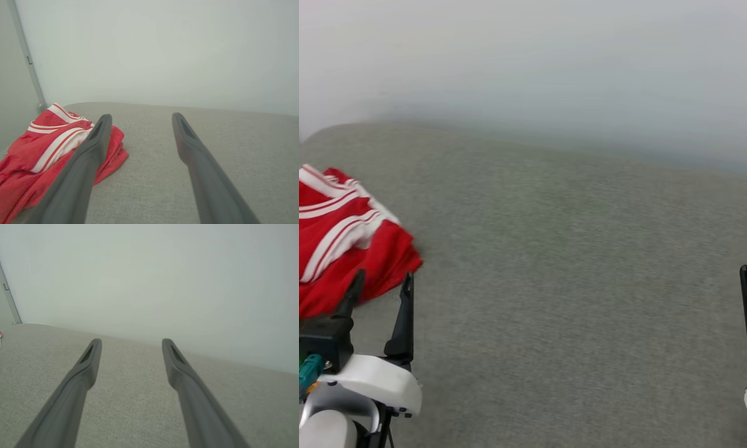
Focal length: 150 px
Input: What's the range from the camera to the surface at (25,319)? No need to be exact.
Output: It's roughly 82 cm from the lens.
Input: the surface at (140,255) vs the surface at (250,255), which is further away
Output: That would be the surface at (140,255).
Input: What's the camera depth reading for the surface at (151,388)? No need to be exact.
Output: It's roughly 30 cm from the lens.
